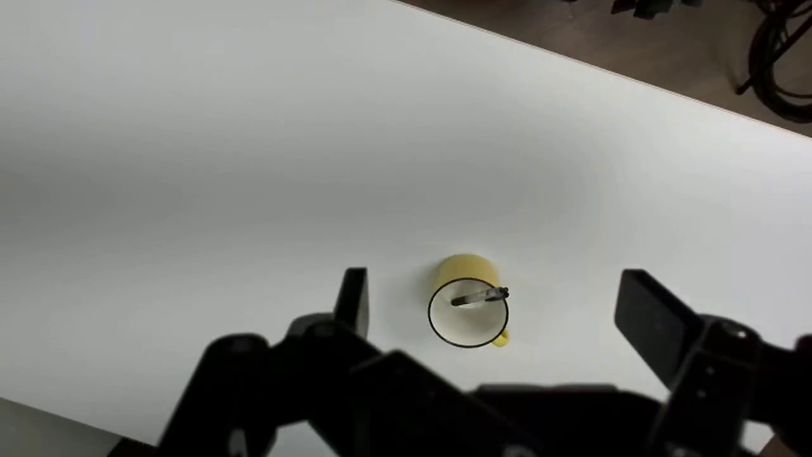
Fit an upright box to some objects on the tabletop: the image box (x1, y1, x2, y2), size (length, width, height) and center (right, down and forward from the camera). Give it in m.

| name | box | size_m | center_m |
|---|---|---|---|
| yellow enamel mug | [428, 254, 509, 348] | [0.096, 0.094, 0.090] | [0.078, 0.087, 0.594] |

